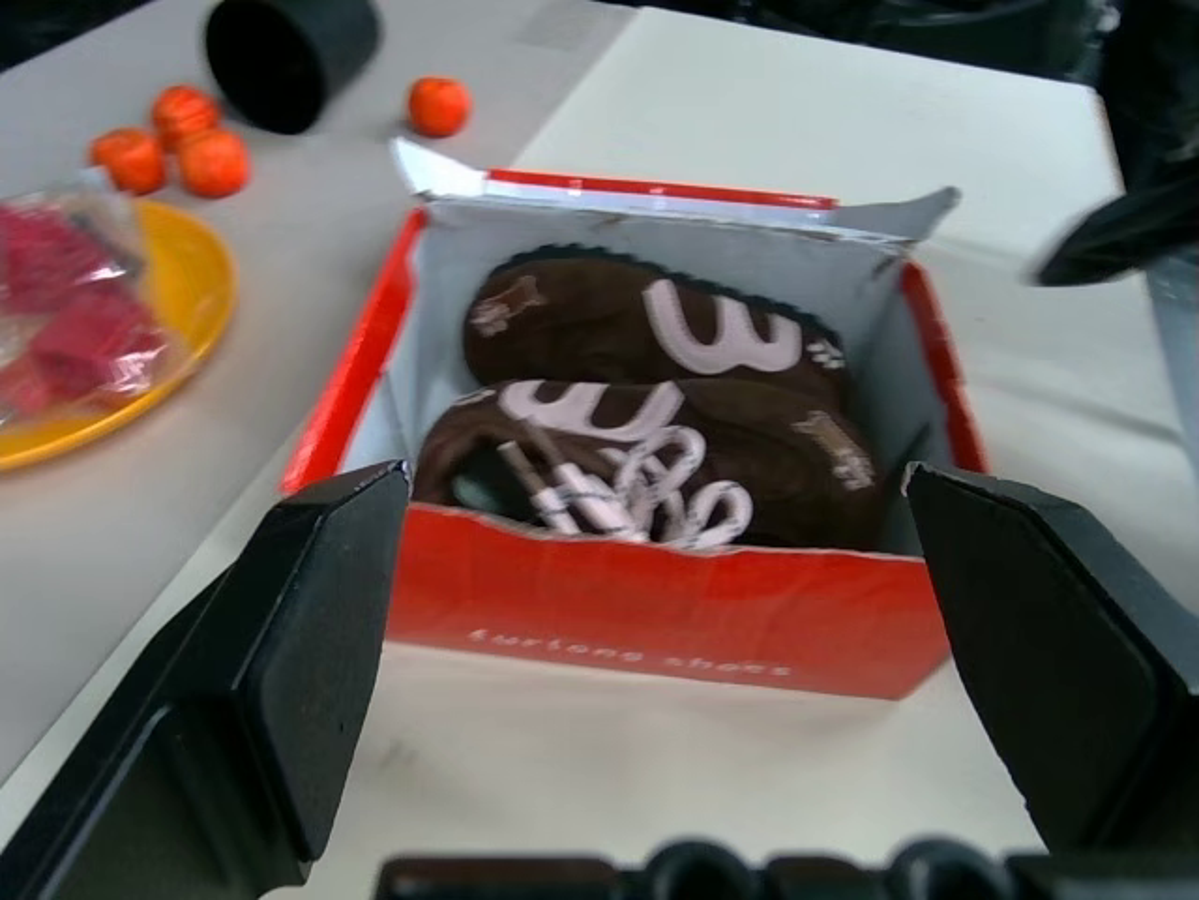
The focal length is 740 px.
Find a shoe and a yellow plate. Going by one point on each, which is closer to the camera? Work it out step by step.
Shoe: pixel (564, 314), depth ≈ 28.2 cm
Yellow plate: pixel (193, 276), depth ≈ 37.2 cm
Compare the depths: 28.2 < 37.2
Closer to the camera: shoe
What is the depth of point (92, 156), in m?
0.427
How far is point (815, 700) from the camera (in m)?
0.246
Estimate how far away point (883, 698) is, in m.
0.246
